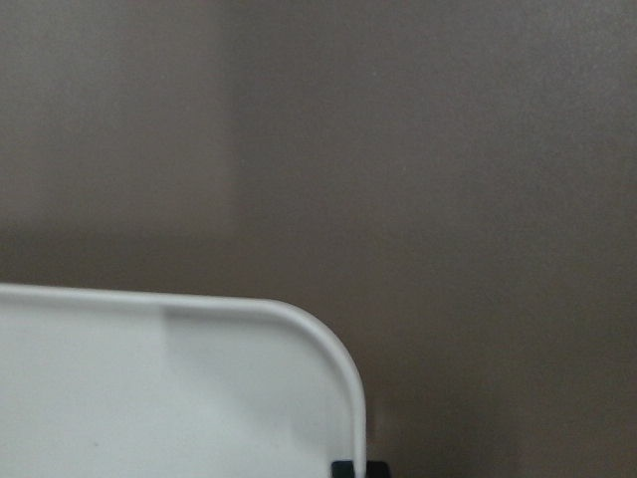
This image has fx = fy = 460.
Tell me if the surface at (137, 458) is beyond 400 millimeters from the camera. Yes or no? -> no
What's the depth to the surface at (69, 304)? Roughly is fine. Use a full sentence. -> From the viewpoint of this photo, the surface at (69, 304) is 199 millimeters away.
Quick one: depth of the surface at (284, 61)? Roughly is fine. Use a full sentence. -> The z-distance from the camera to the surface at (284, 61) is 203 millimeters.
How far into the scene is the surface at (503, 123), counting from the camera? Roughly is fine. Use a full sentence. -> The camera's distance to the surface at (503, 123) comes out to 177 millimeters.
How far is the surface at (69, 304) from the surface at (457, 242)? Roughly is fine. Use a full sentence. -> The vector from the surface at (69, 304) to the surface at (457, 242) has a length of 166 millimeters.
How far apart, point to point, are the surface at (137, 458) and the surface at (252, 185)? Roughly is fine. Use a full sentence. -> The actual distance between the surface at (137, 458) and the surface at (252, 185) is close to 125 millimeters.
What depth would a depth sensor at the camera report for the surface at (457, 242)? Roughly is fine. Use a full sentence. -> The estimated depth of the surface at (457, 242) from the camera is 181 millimeters.
